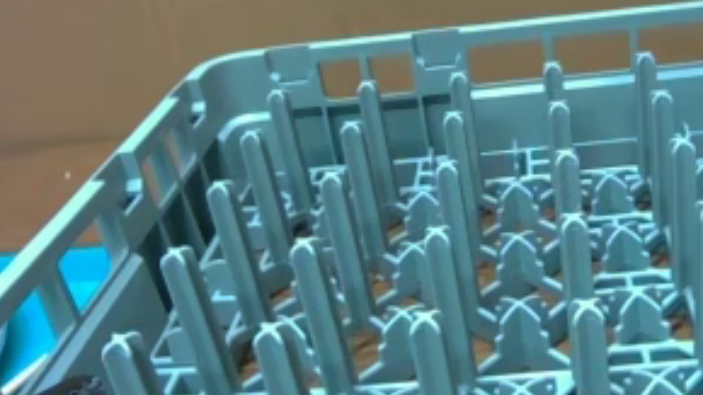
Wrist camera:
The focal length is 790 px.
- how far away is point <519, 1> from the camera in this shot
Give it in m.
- Around 0.580 m
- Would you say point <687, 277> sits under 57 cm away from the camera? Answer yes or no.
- Yes
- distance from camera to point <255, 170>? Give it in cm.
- Around 45.4 cm
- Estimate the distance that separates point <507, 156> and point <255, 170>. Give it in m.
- Around 0.155 m
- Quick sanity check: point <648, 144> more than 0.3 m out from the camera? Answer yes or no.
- Yes
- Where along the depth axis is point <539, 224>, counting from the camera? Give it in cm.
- Around 43.6 cm
